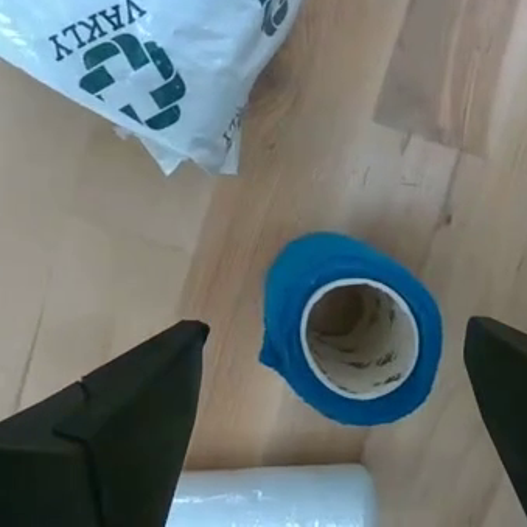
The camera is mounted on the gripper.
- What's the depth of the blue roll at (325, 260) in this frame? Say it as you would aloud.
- Five inches
